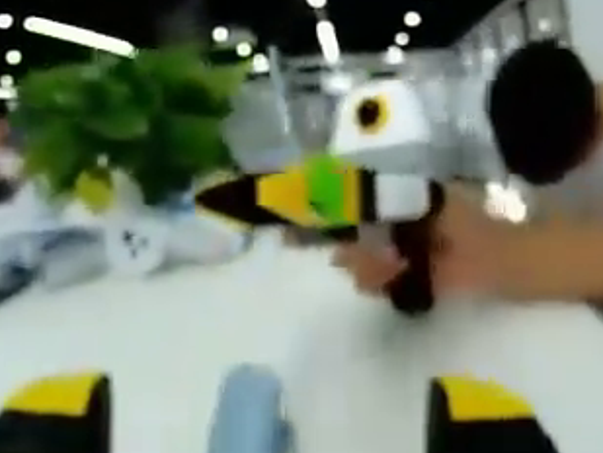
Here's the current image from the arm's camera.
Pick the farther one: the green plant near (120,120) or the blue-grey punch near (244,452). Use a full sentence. Of the pair the green plant near (120,120) and the blue-grey punch near (244,452), the one farther out is the green plant.
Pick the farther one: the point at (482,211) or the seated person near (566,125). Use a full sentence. Of the pair the point at (482,211) and the seated person near (566,125), the one farther out is the seated person near (566,125).
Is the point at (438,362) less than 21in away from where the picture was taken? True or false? True
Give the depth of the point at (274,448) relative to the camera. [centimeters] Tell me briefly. The camera is separated from the point at (274,448) by 12.4cm.
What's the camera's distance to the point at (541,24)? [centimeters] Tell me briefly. Measured from the camera, the point at (541,24) is 380.4cm away.
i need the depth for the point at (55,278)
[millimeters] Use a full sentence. Along the camera's viewing axis, the point at (55,278) is 399mm out.
